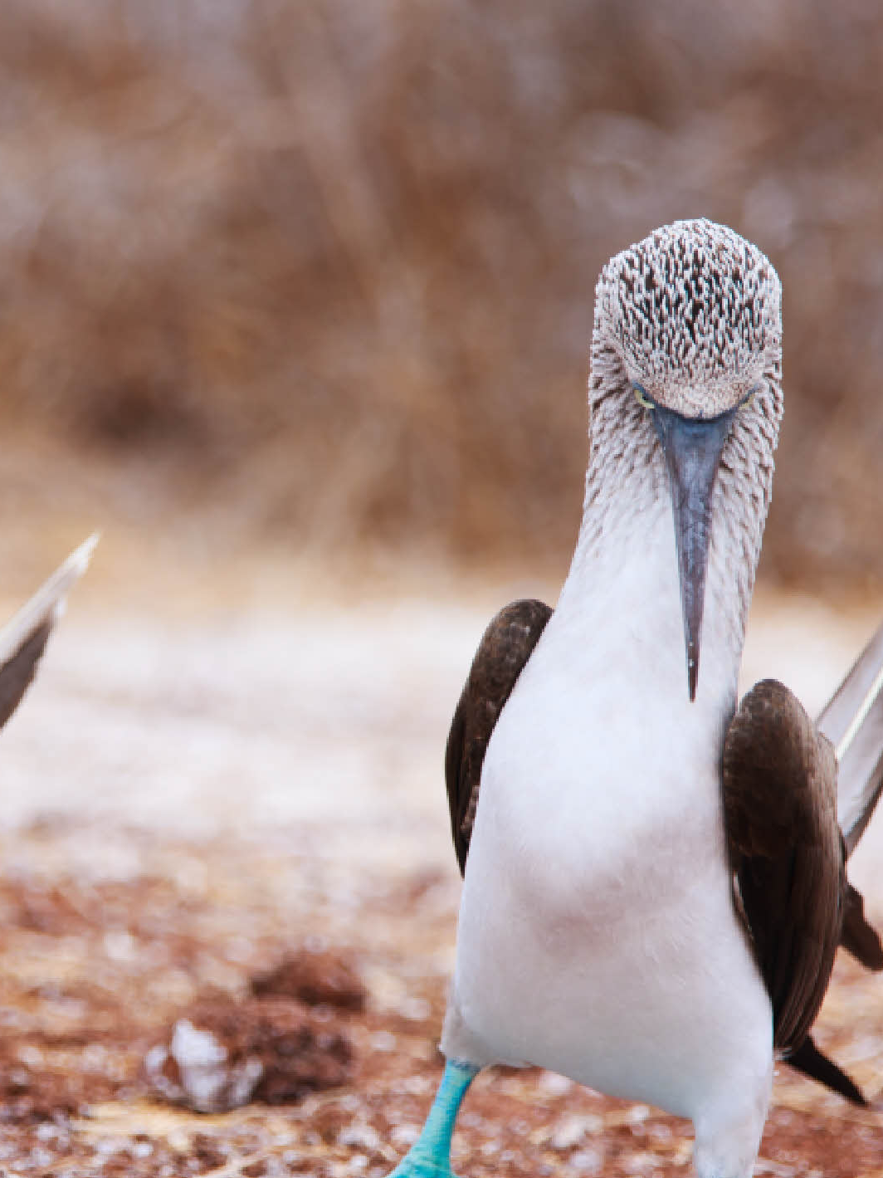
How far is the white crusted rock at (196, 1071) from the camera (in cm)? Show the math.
Edges: (151, 1050), (249, 1101)
Actual size ~ 20.4 cm
Size in the image = sqrt((249 - 151)**2 + (1101 - 1050)**2) = 110 px
Focal length ~ 4110 px
Distance = focal length * actual size / size in the image = 4110 * 20.4 / 110 = 762.2 cm
